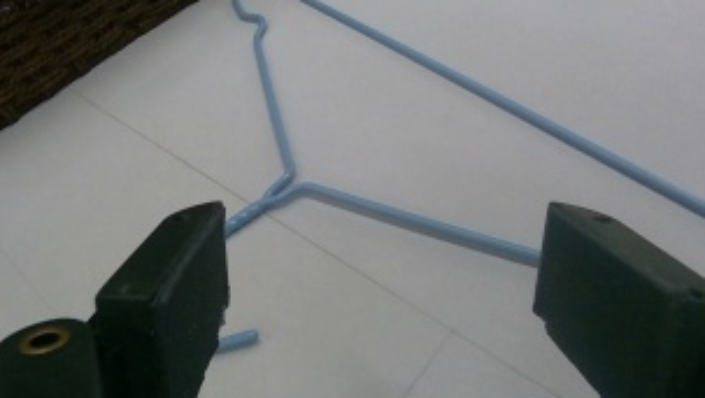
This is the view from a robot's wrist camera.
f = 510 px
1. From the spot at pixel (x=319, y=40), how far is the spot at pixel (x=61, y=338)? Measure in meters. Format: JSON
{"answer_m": 0.273}
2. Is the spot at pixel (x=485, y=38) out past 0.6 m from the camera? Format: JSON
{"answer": false}
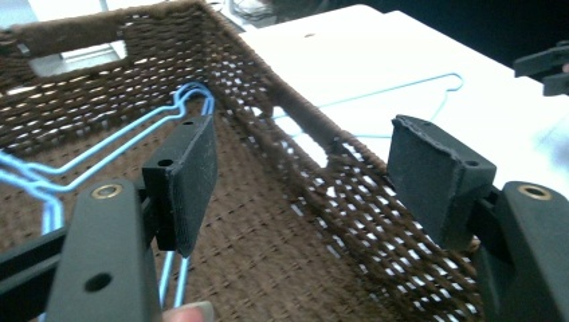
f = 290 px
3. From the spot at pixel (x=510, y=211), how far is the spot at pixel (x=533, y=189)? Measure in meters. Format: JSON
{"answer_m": 0.012}
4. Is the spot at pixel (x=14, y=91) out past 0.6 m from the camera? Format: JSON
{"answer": false}
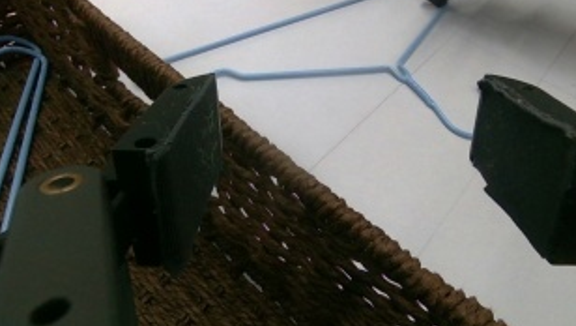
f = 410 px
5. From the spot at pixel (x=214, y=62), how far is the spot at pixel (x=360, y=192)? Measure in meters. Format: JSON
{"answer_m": 0.168}
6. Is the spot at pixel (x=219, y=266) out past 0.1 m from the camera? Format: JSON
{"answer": true}
